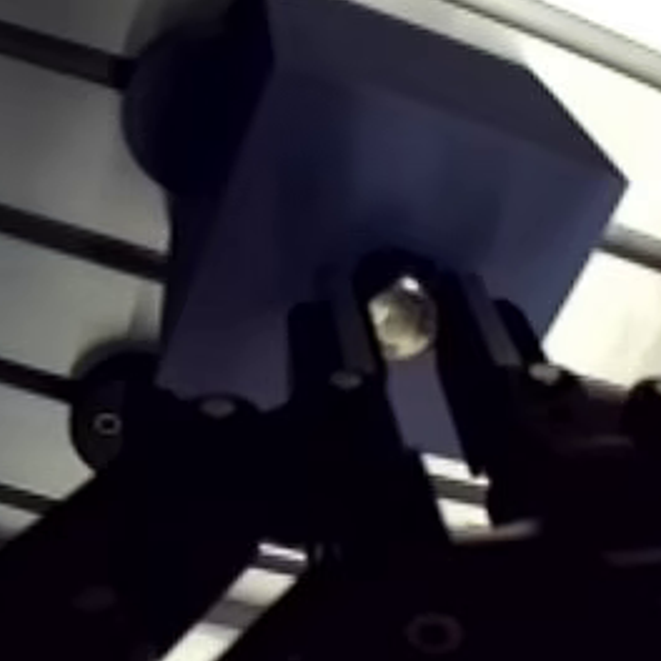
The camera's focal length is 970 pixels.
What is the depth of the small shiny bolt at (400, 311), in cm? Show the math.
True size ~ 1.4 cm
Endpoints: (390, 286), (419, 353)
Size in the image = sqrt((419 - 390)**2 + (353 - 286)**2) = 73 px
Distance = focal length * true size / size in the image = 970 * 1.4 / 73 = 18.6 cm
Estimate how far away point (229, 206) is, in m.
0.179
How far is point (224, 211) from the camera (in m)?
0.179
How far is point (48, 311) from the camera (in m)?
0.272
